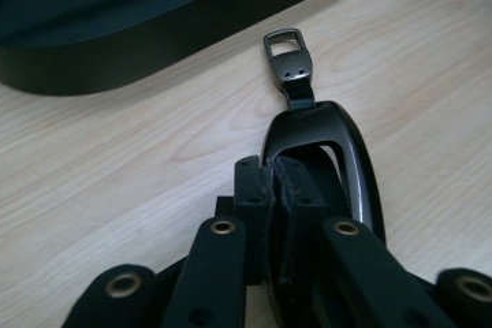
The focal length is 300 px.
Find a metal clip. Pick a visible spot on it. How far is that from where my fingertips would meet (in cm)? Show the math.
Where the fingertips would meet: at (263, 183), depth ≈ 11.4 cm
Metal clip: at (291, 64), depth ≈ 14.9 cm
Ahead = object depth - fingertip depth = 14.9 - 11.4 = 3.5 cm
Right of the fingertips ≈ 1.8 cm
Down from the fingertips ≈ -5.8 cm
Total distance = √(ahead² + right² + down²) = √(3.5² + 1.8² + (-5.8)²) = 7.0 cm
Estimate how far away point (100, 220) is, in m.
0.121
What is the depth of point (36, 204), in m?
0.125
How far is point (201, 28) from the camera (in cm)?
15.7
